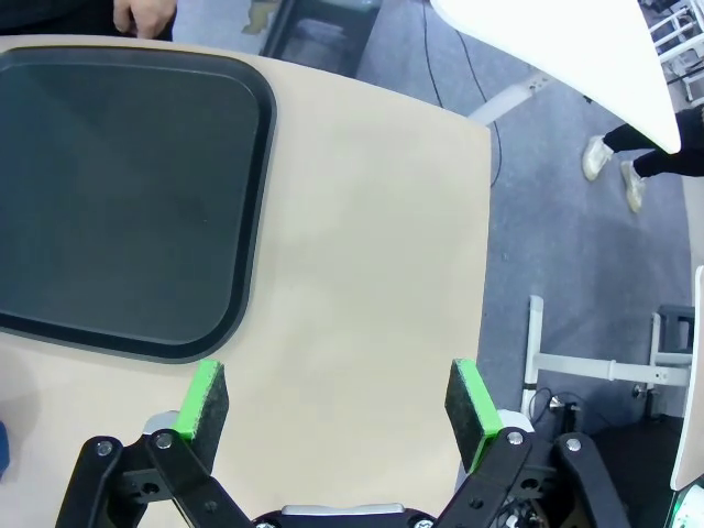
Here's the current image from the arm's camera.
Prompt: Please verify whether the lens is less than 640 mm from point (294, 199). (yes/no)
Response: Yes

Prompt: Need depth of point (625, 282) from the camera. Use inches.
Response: Estimated at 60.9 in.

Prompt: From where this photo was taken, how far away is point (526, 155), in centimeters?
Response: Roughly 141.1 cm.

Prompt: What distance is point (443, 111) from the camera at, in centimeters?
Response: Roughly 38.7 cm.

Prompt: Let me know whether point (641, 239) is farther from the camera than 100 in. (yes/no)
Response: No

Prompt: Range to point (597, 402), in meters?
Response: It's 1.437 m away.

